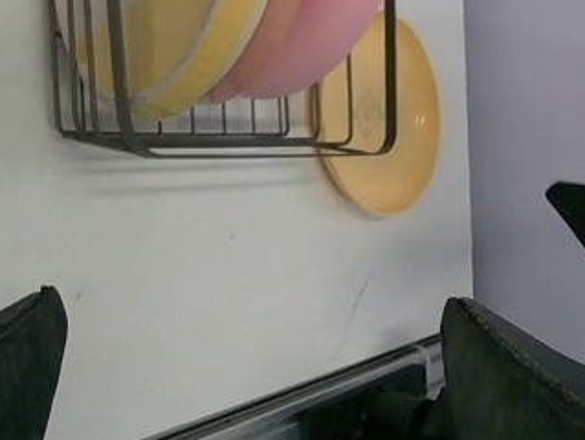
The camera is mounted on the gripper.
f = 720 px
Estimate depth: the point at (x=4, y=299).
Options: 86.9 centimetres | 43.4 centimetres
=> 43.4 centimetres
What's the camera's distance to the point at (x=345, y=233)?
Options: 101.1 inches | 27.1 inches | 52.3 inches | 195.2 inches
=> 27.1 inches
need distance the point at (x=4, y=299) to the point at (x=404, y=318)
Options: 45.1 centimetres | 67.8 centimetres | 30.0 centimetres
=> 45.1 centimetres
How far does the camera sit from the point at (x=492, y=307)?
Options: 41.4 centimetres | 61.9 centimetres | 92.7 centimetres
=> 92.7 centimetres
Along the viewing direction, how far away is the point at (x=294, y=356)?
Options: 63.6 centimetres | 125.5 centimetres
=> 63.6 centimetres
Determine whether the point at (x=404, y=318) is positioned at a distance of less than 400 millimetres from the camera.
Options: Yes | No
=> No
